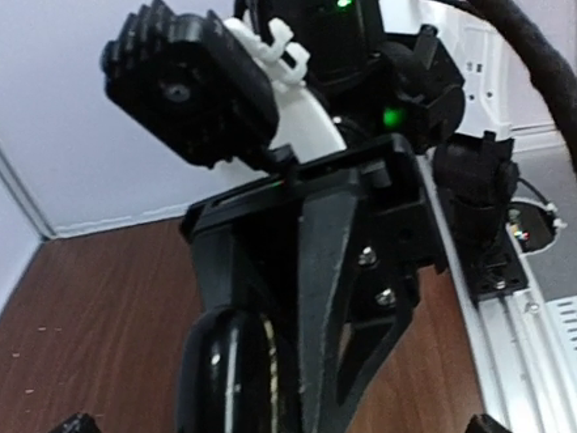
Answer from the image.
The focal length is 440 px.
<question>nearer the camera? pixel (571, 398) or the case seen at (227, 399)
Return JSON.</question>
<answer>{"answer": "case seen at (227, 399)"}</answer>
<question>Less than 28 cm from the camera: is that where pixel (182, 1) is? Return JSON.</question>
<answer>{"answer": false}</answer>
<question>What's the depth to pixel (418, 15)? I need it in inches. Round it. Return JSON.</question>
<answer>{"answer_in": 10}</answer>
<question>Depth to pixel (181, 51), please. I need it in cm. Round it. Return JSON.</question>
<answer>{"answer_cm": 10}</answer>
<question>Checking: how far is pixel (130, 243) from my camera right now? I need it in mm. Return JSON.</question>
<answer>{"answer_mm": 681}</answer>
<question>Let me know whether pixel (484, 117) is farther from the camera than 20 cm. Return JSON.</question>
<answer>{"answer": true}</answer>
